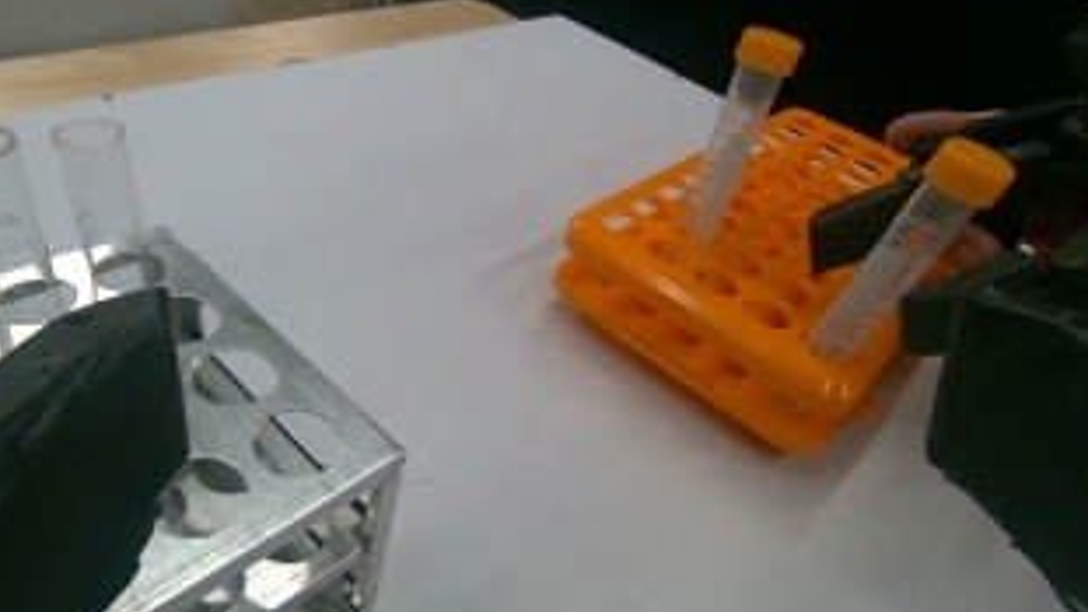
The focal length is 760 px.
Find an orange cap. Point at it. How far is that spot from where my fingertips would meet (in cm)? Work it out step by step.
Where the fingertips would meet: at (542, 314), depth ≈ 11.2 cm
Orange cap: at (967, 169), depth ≈ 21.5 cm
Ahead = object depth - fingertip depth = 21.5 - 11.2 = 10.3 cm
Right of the fingertips ≈ 13.0 cm
Down from the fingertips ≈ -3.9 cm
Distance = √(ahead² + right² + down²) = √(10.3² + 13.0² + (-3.9)²) = 17.0 cm
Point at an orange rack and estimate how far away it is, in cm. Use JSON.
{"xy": [715, 309], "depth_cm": 27.5}
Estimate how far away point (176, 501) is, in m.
0.14
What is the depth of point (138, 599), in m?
0.13
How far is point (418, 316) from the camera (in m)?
0.32
